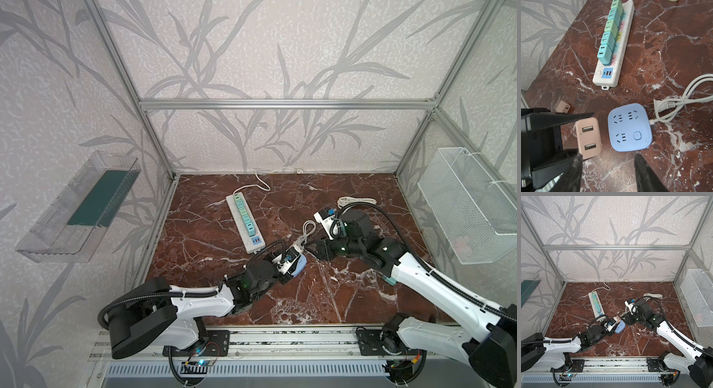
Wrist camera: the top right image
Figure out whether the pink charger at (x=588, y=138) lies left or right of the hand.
left
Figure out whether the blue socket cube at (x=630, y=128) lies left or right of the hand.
right
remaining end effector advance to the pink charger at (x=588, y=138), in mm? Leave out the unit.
28
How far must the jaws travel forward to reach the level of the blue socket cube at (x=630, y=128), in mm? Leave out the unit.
132
